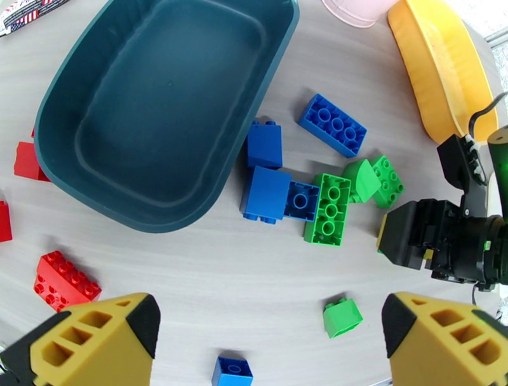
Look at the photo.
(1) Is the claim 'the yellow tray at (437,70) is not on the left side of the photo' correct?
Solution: yes
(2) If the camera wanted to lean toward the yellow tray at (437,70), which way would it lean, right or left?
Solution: right
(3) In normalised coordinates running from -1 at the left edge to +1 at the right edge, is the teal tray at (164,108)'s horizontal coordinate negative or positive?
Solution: negative
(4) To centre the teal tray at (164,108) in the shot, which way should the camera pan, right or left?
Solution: left
